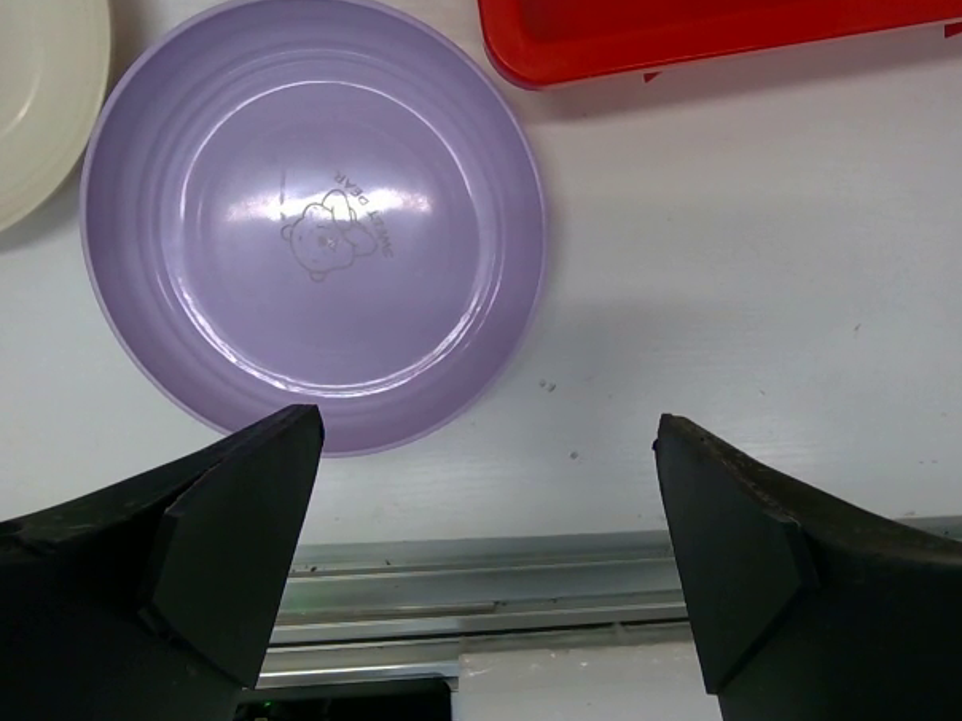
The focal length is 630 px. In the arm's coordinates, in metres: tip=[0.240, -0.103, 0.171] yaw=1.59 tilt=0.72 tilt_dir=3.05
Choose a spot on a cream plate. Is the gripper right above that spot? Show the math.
Cream plate: at (54, 7)
Going straight down, the gripper lands at: (467, 337)
Offset right in the image ≈ -0.174 m
Offset up in the image ≈ 0.143 m
Image right, in the arm's axes = (cos(yaw), sin(yaw)) = (cos(1.59), sin(1.59)) = (-0.019, 1.000)
Image up, in the arm's axes = (-sin(yaw), cos(yaw)) = (-1.000, -0.019)
Move = offset right × image right + offset up × image up = -0.174 × (-0.019, 1.000) + 0.143 × (-1.000, -0.019) = (-0.140, -0.177) m
Goal = tip + move = (0.240, -0.103) + (-0.140, -0.177) = (0.100, -0.280) m
Distance to move = √((-0.140)² + (-0.177)²) = 0.226 m
Lined up (within 0.02 m)? 0.226 ≥ 0.02, so no
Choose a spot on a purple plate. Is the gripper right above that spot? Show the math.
Purple plate: at (312, 209)
Going straight down, the gripper lands at: (467, 337)
Offset right in the image ≈ -0.071 m
Offset up in the image ≈ 0.059 m
Image right, in the arm's axes = (cos(yaw), sin(yaw)) = (cos(1.59), sin(1.59)) = (-0.019, 1.000)
Image up, in the arm's axes = (-sin(yaw), cos(yaw)) = (-1.000, -0.019)
Move = offset right × image right + offset up × image up = -0.071 × (-0.019, 1.000) + 0.059 × (-1.000, -0.019) = (-0.058, -0.072) m
Goal = tip + move = (0.240, -0.103) + (-0.058, -0.072) = (0.182, -0.175) m
Distance to move = √((-0.058)² + (-0.072)²) = 0.092 m
Lined up (within 0.02 m)? 0.092 ≥ 0.02, so no
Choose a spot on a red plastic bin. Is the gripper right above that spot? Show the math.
Red plastic bin: at (558, 23)
Going straight down, the gripper lands at: (467, 337)
Offset right in the image ≈ 0.042 m
Offset up in the image ≈ 0.143 m
Image right, in the arm's axes = (cos(yaw), sin(yaw)) = (cos(1.59), sin(1.59)) = (-0.019, 1.000)
Image up, in the arm's axes = (-sin(yaw), cos(yaw)) = (-1.000, -0.019)
Move = offset right × image right + offset up × image up = 0.042 × (-0.019, 1.000) + 0.143 × (-1.000, -0.019) = (-0.144, 0.039) m
Goal = tip + move = (0.240, -0.103) + (-0.144, 0.039) = (0.096, -0.064) m
Distance to move = √((-0.144)² + 0.039²) = 0.149 m
Lined up (within 0.02 m)? 0.149 ≥ 0.02, so no
